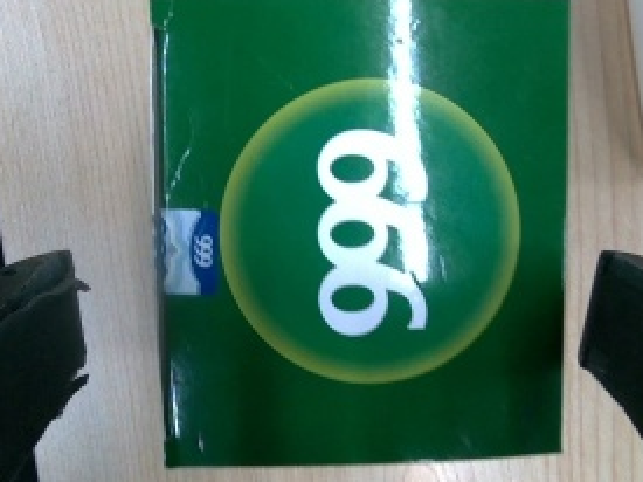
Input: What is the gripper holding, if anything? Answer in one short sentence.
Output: The gripper is not holding anything.
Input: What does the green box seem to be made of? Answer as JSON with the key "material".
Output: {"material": "cardboard"}
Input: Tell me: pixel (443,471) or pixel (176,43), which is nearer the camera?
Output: Looks like pixel (176,43).
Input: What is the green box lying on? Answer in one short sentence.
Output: The green box is lying on a light surface with a wood grain.
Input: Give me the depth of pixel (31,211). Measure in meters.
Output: The depth is 0.155 m.
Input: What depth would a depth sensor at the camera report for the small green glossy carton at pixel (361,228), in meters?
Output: Approximately 0.090 m.
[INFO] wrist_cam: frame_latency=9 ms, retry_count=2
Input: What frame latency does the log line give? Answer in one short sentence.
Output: The log line gives a frame latency of 9 ms.
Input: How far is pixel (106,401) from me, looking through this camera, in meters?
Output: I'd estimate 0.162 m.
